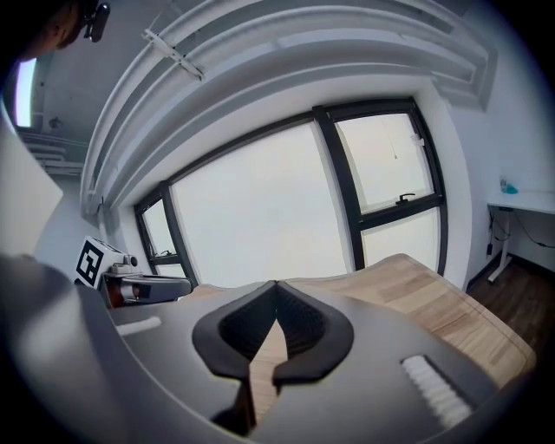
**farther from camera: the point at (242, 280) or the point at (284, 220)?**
When the point at (242, 280) and the point at (284, 220) are compared by camera distance, the farther is the point at (242, 280).

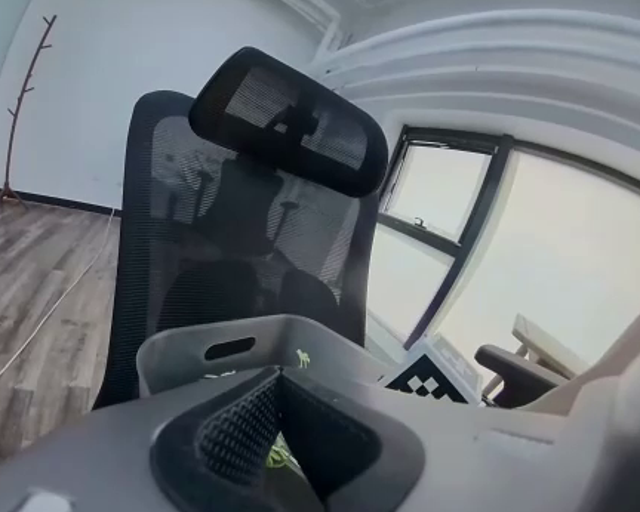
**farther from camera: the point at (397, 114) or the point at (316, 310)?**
When the point at (397, 114) and the point at (316, 310) are compared by camera distance, the farther is the point at (397, 114).

